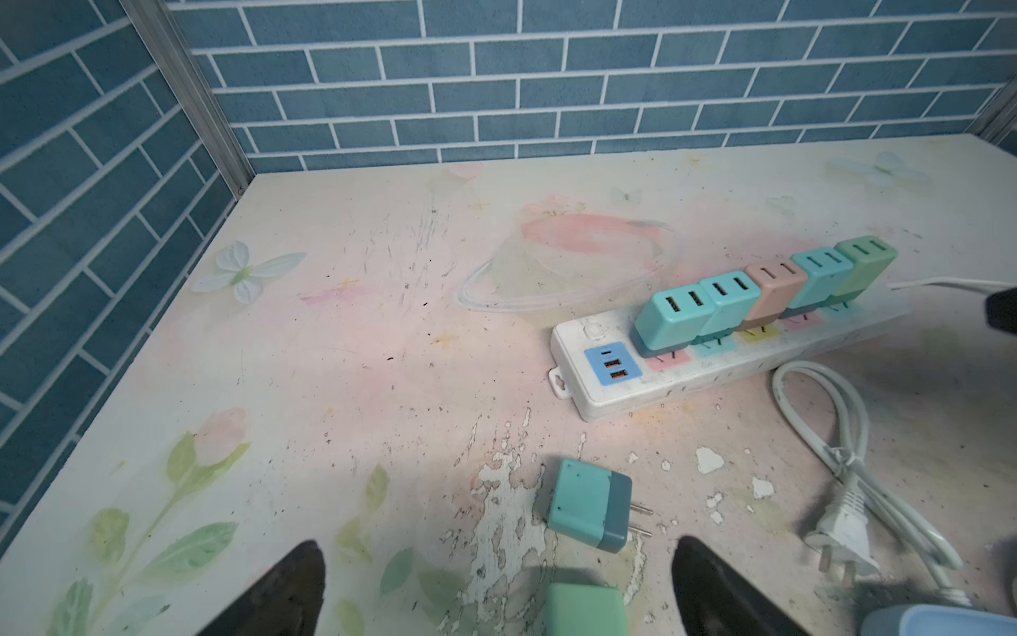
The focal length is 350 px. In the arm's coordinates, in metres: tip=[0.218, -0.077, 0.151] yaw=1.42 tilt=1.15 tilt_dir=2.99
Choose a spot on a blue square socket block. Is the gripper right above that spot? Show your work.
Blue square socket block: pixel (612, 363)
Going straight down, the gripper lands at: (491, 613)
Offset right in the image ≈ 0.096 m
Offset up in the image ≈ 0.147 m
Image right, in the arm's axes = (cos(yaw), sin(yaw)) = (cos(1.42), sin(1.42)) = (0.150, 0.989)
Image up, in the arm's axes = (-sin(yaw), cos(yaw)) = (-0.989, 0.150)
Move = offset right × image right + offset up × image up = 0.096 × (0.150, 0.989) + 0.147 × (-0.989, 0.150) = (-0.131, 0.117) m
New position = tip + move = (0.218, -0.077) + (-0.131, 0.117) = (0.087, 0.040) m
Length of the move = √((-0.131)² + 0.117²) = 0.176 m
Lined up (within 0.02 m)? 0.176 ≥ 0.02, so no
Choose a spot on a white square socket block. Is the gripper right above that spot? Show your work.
White square socket block: pixel (722, 361)
Going straight down, the gripper lands at: (491, 613)
Offset right in the image ≈ 0.182 m
Offset up in the image ≈ 0.147 m
Image right, in the arm's axes = (cos(yaw), sin(yaw)) = (cos(1.42), sin(1.42)) = (0.150, 0.989)
Image up, in the arm's axes = (-sin(yaw), cos(yaw)) = (-0.989, 0.150)
Move = offset right × image right + offset up × image up = 0.182 × (0.150, 0.989) + 0.147 × (-0.989, 0.150) = (-0.118, 0.202) m
New position = tip + move = (0.218, -0.077) + (-0.118, 0.202) = (0.100, 0.125) m
Length of the move = √((-0.118)² + 0.202²) = 0.234 m
Lined up (within 0.02 m)? 0.234 ≥ 0.02, so no
